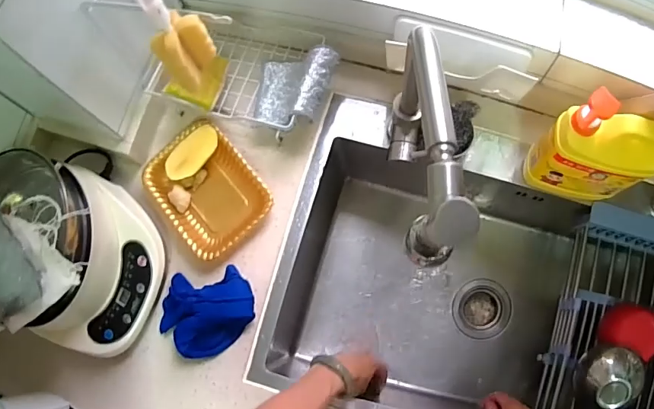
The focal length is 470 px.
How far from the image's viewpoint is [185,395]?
0.62 metres

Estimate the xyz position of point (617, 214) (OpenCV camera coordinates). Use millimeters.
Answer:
(480, 17, 672)

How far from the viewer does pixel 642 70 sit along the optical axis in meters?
0.52

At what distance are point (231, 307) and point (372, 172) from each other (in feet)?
1.24

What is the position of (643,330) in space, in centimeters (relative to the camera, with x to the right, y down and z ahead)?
(48.7, 20.1, 59.1)

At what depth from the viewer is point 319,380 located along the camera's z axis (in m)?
0.51

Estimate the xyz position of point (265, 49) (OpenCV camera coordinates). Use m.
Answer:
(-0.098, -0.239, 0.696)

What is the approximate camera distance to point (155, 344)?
63.7cm

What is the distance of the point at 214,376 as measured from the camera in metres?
0.62

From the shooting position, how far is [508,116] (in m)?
0.66

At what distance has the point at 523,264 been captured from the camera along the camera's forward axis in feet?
2.71

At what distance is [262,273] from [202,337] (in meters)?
0.12

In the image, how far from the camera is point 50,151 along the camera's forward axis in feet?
2.31

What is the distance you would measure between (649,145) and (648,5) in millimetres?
262

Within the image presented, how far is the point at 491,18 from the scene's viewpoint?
22.00 inches
